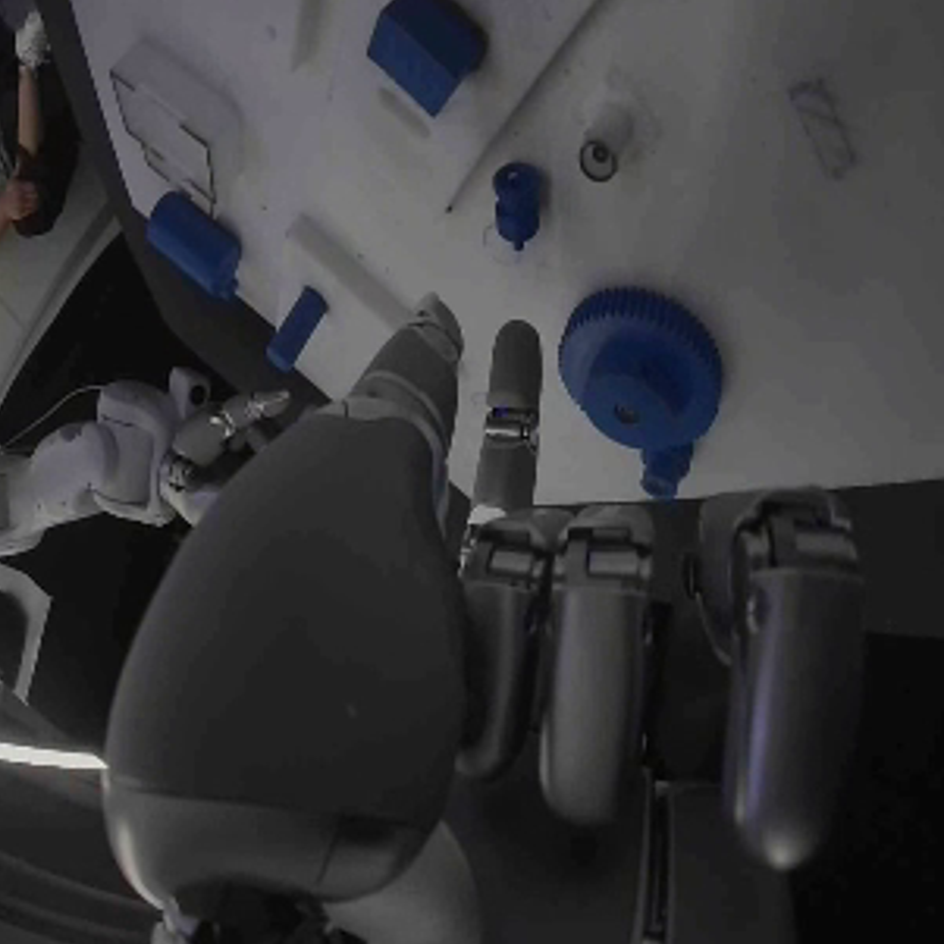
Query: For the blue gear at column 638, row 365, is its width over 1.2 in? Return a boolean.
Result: True
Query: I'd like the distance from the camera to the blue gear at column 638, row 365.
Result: 12.5 cm.
